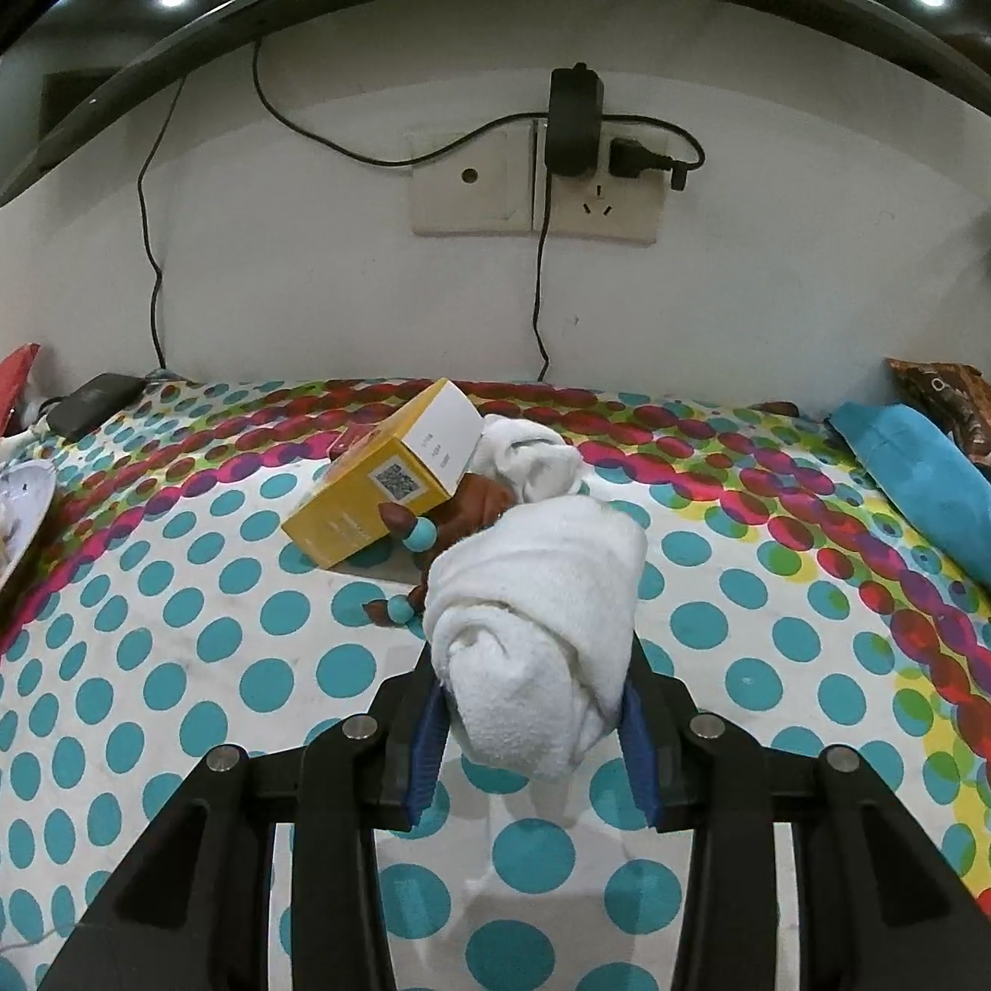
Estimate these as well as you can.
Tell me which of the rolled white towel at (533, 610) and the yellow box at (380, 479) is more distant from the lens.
the yellow box
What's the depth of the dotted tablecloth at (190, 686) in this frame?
roughly 14 centimetres
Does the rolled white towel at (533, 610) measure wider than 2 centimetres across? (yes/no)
yes
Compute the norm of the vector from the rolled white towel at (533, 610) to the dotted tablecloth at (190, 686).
roughly 16 centimetres
